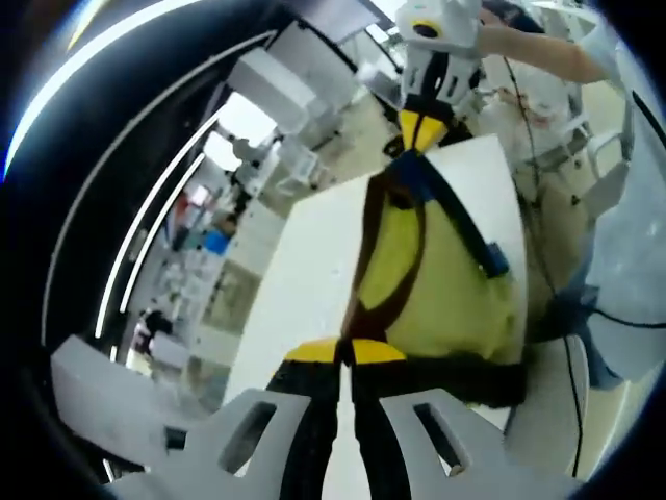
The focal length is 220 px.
(1) Which of pixel <163, 196> or the white table at <312, 271> is the shorter distance from the camera?
(a) pixel <163, 196>
(b) the white table at <312, 271>
Solution: b
(2) how about pixel <289, 80>, is it farther than 1900 millimetres from the camera
(a) No
(b) Yes
Solution: b
(3) Estimate the true distance between the white table at <312, 271> and pixel <163, 196>.
(a) 3458 millimetres
(b) 12664 millimetres
(c) 24235 millimetres
(d) 6618 millimetres
Solution: d
(4) Estimate the camera's range to pixel <341, 415>.
(a) 469 millimetres
(b) 247 millimetres
(c) 1686 millimetres
(d) 889 millimetres
Solution: a
